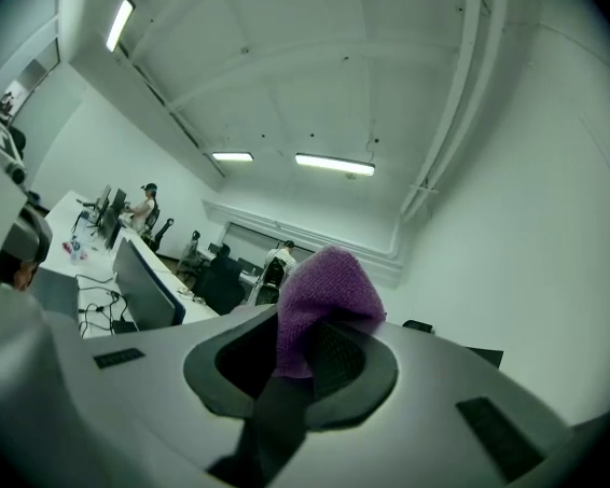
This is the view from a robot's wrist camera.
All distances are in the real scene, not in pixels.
How far is the spot at pixel 350,140 away from the spot at pixel 190,281? Answer in a sentence. The distance is about 4.43 m.
Let me know the depth of the spot at pixel 412,106. Tell me briefly. Around 1.38 m.
Is it the case that the spot at pixel 189,225 lies farther from the camera than the spot at pixel 396,92? Yes.
Give me the range from the camera to the spot at pixel 202,289. Tell me briefly. Somewhere near 1.22 m.
Let me know the depth of the spot at pixel 190,281. Answer in a sentence. The depth is 3.31 m.
